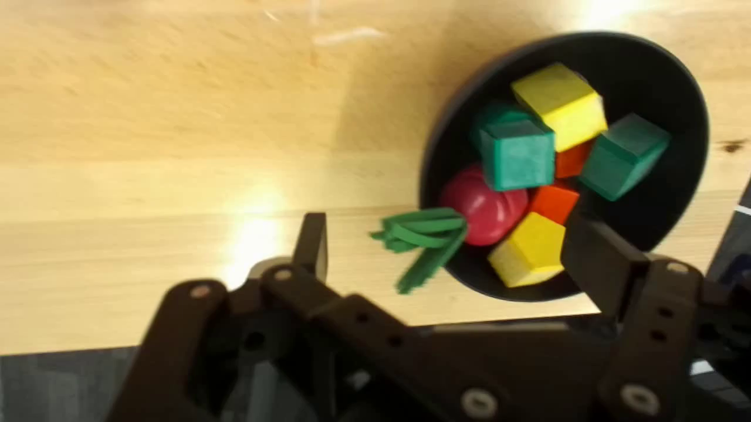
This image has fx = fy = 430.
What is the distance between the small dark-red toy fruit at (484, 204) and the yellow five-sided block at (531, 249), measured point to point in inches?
1.7 inches.
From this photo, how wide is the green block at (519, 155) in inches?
1.6 inches.
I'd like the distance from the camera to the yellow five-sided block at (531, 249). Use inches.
10.7 inches.
